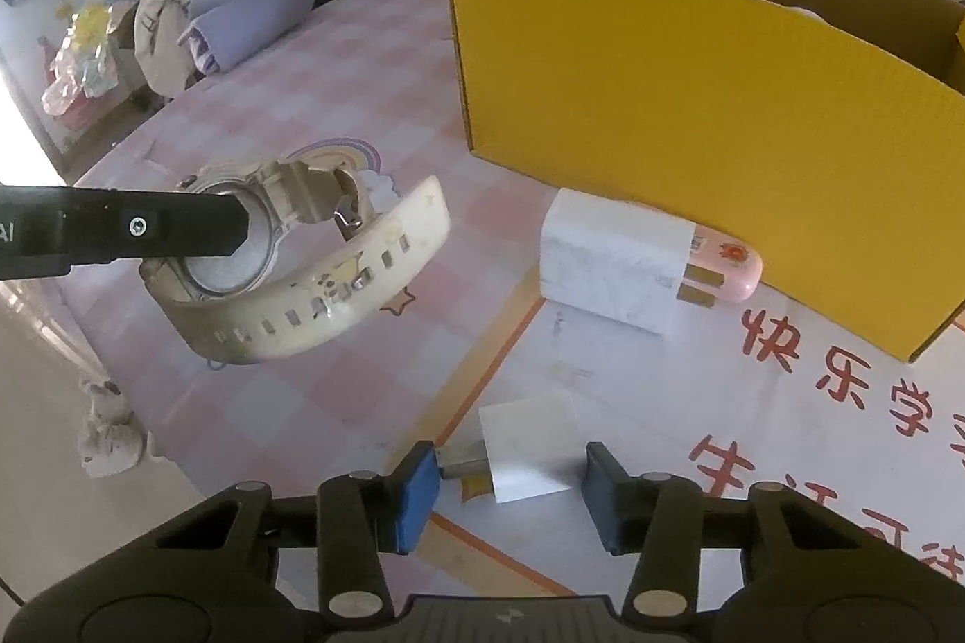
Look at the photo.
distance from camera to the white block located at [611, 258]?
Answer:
About 16.9 cm.
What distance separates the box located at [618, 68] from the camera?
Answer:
About 16.8 cm.
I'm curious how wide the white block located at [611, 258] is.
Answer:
About 5.0 cm.
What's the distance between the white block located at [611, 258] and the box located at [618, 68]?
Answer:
About 7.2 cm.
